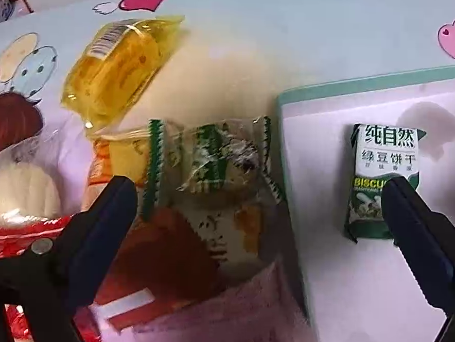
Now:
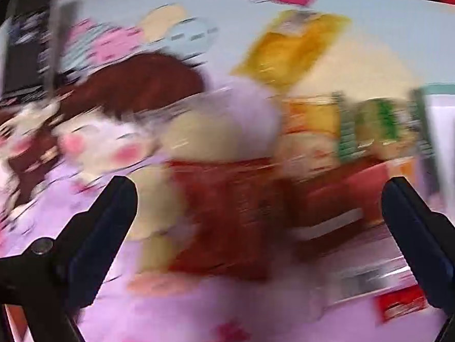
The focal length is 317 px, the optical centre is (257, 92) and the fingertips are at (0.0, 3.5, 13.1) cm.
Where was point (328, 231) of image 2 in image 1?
[123, 311]
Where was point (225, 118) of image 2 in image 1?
[29, 171]
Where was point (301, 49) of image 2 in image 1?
[117, 70]
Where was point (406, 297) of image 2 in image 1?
out of view
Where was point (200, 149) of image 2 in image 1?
out of view
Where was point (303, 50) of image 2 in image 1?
[123, 70]
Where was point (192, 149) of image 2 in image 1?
out of view
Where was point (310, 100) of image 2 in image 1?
[122, 137]
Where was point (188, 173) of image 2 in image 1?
out of view
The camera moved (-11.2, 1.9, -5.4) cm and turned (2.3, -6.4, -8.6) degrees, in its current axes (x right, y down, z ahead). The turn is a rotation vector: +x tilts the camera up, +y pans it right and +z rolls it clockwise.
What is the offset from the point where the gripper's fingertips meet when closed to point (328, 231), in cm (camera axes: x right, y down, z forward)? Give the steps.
Same point in image 1: (123, 311)
Lens distortion: too large to triangulate
Estimated depth: about 17.5 cm
Right of the camera: about 4.3 cm
Down from the camera: about 8.4 cm
Offset = (right, down, depth) - fingertips = (4.3, 8.4, 17.5) - (0.0, 3.5, 13.1) = (4.3, 4.9, 4.4) cm
Between the fingers? no
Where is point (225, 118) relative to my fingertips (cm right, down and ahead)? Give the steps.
Same point in image 1: (29, 171)
Lens distortion: too large to triangulate
Estimated depth: about 23.0 cm
Right of the camera = (x - centre x) * depth / focal length = (225 - 257) * 23.0 / 317 = -2.3 cm
Down from the camera = (y - centre y) * depth / focal length = (118 - 92) * 23.0 / 317 = 1.9 cm
Offset = (right, down, depth) - fingertips = (-2.3, 1.9, 23.0) - (0.0, 3.5, 13.1) = (-2.3, -1.6, 9.9) cm
Between the fingers? no
